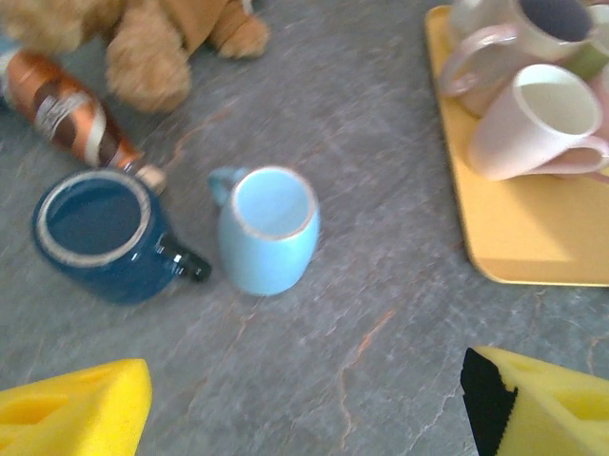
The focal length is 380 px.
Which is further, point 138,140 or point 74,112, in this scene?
point 138,140

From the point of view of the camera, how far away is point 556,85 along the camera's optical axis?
0.355 m

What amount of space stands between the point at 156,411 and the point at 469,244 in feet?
1.030

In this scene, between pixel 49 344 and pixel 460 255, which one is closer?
pixel 49 344

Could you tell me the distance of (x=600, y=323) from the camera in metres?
0.369

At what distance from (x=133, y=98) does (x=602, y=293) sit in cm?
48.9

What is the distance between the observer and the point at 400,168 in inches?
15.98

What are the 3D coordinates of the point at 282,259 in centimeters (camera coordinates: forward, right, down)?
(26.2, -1.2, 2.2)

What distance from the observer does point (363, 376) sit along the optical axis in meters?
0.318

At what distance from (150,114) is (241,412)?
0.986 ft

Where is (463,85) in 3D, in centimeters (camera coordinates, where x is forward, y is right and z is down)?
(41.6, 18.3, -16.0)

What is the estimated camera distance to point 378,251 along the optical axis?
364 millimetres

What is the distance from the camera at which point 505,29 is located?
0.353 meters

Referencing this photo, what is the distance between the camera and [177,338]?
1.010 ft

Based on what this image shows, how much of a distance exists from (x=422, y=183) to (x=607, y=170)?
22.1 cm

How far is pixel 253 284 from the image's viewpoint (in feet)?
1.002

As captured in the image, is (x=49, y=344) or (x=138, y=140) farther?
(x=138, y=140)
